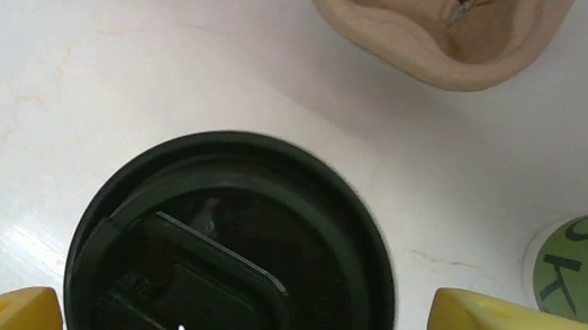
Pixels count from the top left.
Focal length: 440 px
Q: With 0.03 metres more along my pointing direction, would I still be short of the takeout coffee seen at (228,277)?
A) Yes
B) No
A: B)
